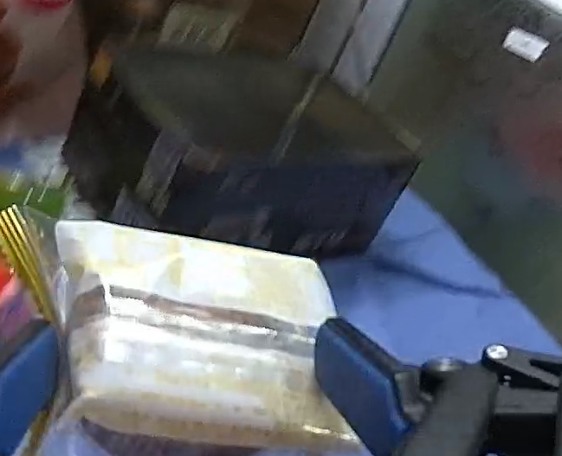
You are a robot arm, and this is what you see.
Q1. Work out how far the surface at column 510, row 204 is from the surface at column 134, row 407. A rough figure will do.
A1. 0.54 meters

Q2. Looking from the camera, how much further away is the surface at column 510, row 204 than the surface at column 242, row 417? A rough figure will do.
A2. 0.47 meters

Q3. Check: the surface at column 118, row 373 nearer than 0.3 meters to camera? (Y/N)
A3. Y

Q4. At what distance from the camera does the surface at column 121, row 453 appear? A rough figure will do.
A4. 0.14 meters

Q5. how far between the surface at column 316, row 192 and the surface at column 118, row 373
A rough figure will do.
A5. 0.26 meters

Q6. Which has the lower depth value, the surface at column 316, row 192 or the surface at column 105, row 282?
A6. The surface at column 105, row 282

